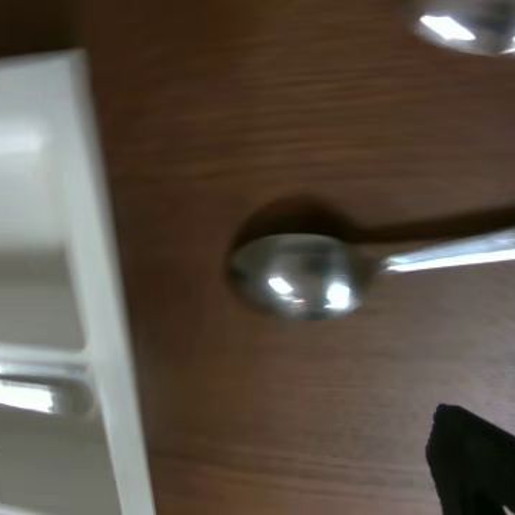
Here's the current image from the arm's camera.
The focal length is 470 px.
| fingertip-to-steel spoon near (301, 273) distance (m) | 0.123 |
